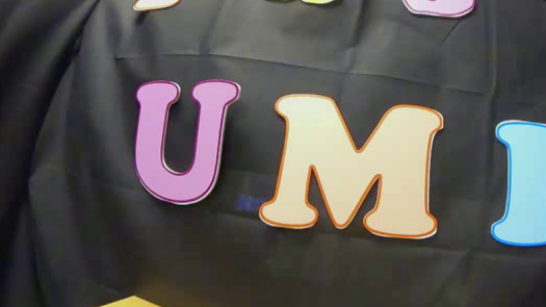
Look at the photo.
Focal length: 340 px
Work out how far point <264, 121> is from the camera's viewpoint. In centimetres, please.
70.9 centimetres.
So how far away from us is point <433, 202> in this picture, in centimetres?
61.1 centimetres.
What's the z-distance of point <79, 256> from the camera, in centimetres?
78.6 centimetres.
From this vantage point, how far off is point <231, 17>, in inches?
31.9 inches.
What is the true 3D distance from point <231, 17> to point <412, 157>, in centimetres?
60.5 centimetres.
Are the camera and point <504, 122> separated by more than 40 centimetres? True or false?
True.
